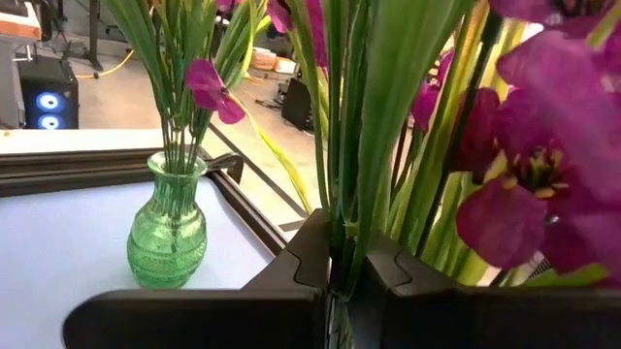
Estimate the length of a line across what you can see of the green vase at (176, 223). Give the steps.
True size ≈ 6.3 cm
Opposite edges: (136, 216), (204, 229)
Size in the image = √((204 - 136)² + (229 - 216)²) = 69 px
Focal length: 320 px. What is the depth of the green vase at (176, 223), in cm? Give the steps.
Distance from the camera = focal length · true size / size in the image = 320 · 6.3 / 69 = 29.2 cm
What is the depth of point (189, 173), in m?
0.273
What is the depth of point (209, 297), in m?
0.033
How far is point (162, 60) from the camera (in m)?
0.193
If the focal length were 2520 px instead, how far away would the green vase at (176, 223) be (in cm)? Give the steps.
Distance from the camera = focal length · true size / size in the image = 2520 · 6.3 / 69 = 230.1 cm
